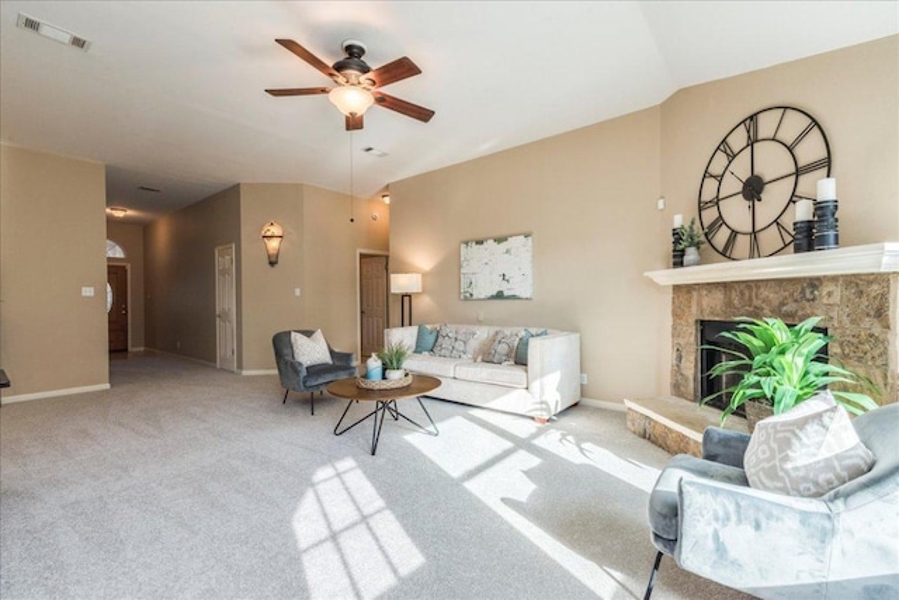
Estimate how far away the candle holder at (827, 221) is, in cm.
235.5
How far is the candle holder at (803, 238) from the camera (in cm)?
252.0
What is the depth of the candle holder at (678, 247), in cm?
341.6
